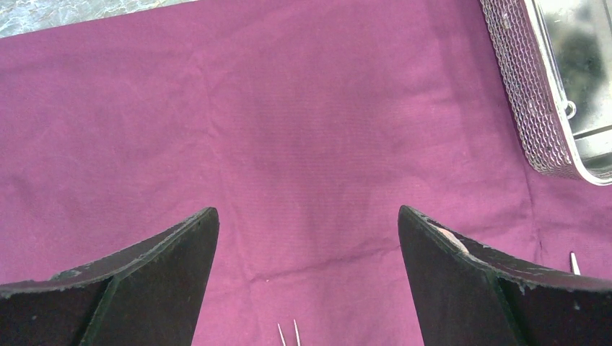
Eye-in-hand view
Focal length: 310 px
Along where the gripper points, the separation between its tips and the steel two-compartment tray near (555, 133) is 4.8 in.
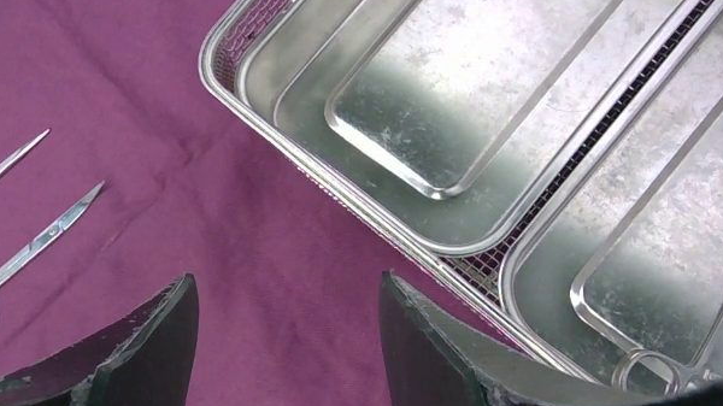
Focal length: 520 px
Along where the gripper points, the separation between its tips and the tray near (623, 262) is 2.5 in.
